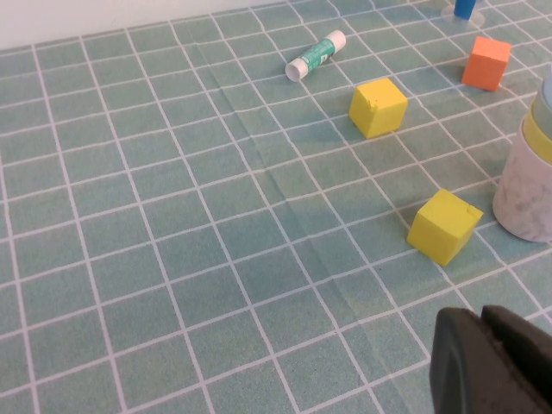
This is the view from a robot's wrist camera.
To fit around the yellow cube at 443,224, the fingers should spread 4.1 cm.
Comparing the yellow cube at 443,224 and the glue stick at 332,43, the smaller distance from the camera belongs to the yellow cube.
